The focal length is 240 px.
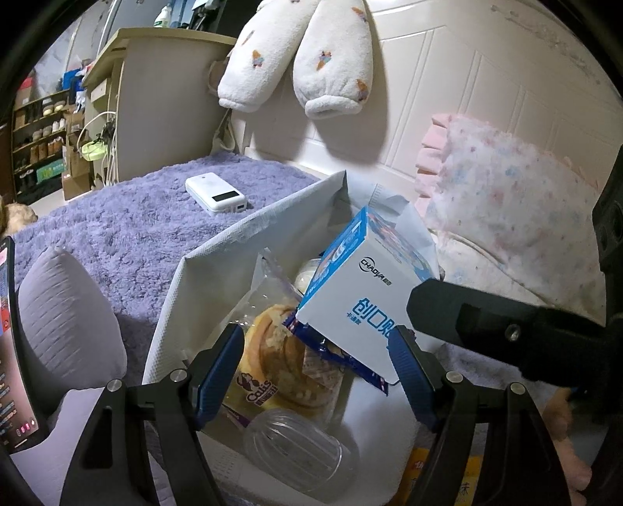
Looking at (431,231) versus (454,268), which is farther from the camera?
(431,231)

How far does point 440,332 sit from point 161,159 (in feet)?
2.19

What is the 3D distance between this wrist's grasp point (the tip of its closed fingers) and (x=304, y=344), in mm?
26

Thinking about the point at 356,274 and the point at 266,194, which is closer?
the point at 356,274

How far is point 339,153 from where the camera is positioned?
0.49m

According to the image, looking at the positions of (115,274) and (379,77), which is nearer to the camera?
(115,274)

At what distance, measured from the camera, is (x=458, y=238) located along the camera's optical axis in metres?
0.33

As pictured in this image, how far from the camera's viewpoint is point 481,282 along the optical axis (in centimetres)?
30.2

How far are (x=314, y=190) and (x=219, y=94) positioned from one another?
0.39 metres

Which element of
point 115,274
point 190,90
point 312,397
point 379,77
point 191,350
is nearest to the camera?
point 191,350

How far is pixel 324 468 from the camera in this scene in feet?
0.37

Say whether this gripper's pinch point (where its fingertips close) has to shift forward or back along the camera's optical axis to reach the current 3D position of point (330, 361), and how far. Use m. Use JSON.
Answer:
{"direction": "forward", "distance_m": 0.027}

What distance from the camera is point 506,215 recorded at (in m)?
0.27

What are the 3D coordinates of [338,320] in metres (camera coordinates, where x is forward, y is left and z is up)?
(0.121, -0.012, -0.028)

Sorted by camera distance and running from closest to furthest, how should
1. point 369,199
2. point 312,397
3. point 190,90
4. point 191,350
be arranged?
point 191,350
point 312,397
point 369,199
point 190,90

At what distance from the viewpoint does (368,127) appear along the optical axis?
431 mm

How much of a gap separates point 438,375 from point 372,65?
18.85 inches

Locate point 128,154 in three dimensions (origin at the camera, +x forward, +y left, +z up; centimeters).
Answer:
(39.3, 44.7, 26.5)

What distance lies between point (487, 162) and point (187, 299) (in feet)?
1.30

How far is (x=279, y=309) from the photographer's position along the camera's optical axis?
16.5cm

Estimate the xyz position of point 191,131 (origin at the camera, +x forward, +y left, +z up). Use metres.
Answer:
(0.503, 0.331, 0.357)

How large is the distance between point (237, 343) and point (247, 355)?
4.0cm

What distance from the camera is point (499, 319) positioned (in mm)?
46

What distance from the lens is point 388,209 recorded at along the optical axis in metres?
0.30

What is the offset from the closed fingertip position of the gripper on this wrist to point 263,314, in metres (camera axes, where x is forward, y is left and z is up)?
(0.027, 0.035, 0.002)

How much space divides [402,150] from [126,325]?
20.37 inches

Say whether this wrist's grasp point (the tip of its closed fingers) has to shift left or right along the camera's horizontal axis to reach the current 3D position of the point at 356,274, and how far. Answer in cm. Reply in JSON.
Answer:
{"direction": "right", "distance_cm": 1.9}
